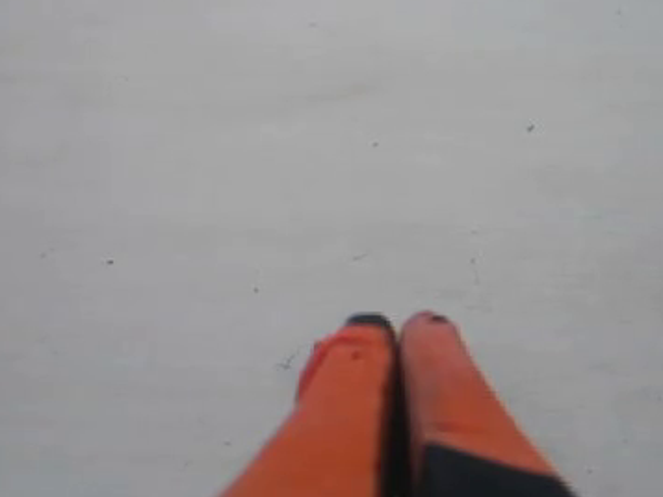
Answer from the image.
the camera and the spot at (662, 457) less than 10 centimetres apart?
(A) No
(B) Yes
A

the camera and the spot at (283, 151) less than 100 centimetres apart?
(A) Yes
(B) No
A

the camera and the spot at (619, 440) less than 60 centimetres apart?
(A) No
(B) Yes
B

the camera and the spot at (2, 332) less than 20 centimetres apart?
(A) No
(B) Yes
A

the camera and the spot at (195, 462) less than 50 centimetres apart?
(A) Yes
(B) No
A

